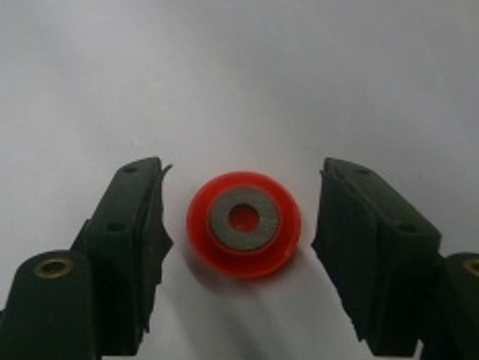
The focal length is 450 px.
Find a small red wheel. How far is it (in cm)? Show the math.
Location: (244, 215)
Endpoints: (187, 225), (299, 225)
Apparent size = 299 - 187 = 112 px
Real size ≈ 2.9 cm
Depth = focal length × real size / apparent size = 450 × 2.9 / 112 = 11.7 cm
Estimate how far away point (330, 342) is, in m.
0.106
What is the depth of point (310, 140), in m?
0.133
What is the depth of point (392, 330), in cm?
7.1
